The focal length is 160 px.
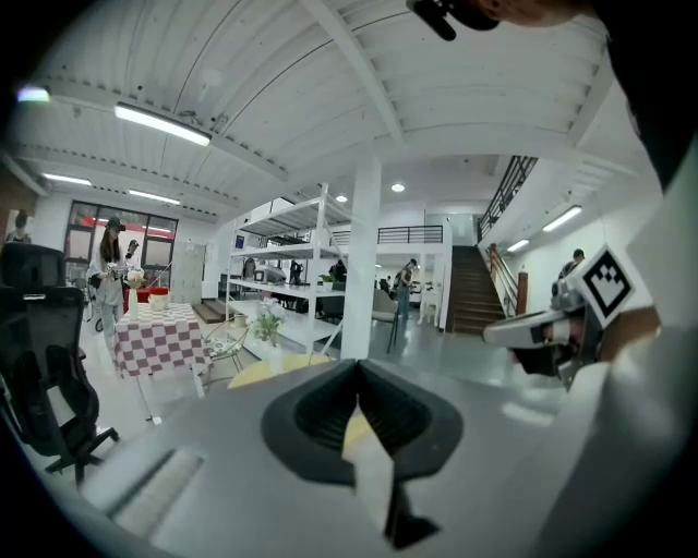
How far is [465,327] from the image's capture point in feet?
9.315

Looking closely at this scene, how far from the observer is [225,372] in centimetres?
143.9

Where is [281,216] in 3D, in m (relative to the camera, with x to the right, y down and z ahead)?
(-0.811, -0.717, 1.770)

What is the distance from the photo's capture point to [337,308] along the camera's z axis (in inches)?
81.48

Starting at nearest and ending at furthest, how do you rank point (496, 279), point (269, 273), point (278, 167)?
point (269, 273), point (278, 167), point (496, 279)

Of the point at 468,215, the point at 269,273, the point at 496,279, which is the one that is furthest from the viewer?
the point at 468,215

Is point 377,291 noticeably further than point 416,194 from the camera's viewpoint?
No

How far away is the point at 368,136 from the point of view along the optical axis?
1609 millimetres

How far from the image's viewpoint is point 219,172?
2.189m

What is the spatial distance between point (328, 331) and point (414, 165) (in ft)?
20.043

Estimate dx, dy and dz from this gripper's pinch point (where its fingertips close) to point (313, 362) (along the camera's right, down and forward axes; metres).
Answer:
(-0.204, 0.388, 0.677)

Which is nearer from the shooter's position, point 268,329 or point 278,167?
point 268,329

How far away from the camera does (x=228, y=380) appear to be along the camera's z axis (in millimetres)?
1312

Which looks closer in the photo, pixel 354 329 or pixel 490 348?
pixel 354 329

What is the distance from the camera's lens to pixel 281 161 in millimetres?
2119

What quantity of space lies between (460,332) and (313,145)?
13.265 feet

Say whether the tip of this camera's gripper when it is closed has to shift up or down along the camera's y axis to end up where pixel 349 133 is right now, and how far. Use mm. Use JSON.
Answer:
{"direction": "up", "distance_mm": 1771}

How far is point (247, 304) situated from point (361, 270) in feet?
6.518

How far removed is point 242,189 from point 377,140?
2.889 m

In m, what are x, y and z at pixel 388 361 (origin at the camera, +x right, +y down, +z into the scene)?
(0.422, 0.949, 1.715)

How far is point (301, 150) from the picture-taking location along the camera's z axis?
189.7cm

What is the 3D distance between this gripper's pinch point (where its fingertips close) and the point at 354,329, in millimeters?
1591

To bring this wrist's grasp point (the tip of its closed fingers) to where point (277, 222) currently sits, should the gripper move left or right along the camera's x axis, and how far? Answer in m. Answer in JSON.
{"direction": "left", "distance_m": 0.990}

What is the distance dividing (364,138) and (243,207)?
3.155m

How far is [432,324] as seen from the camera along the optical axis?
3.494 meters

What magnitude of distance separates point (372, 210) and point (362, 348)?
57.67 inches

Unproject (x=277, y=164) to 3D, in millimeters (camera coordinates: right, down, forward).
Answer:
(-1163, -1795, 2159)
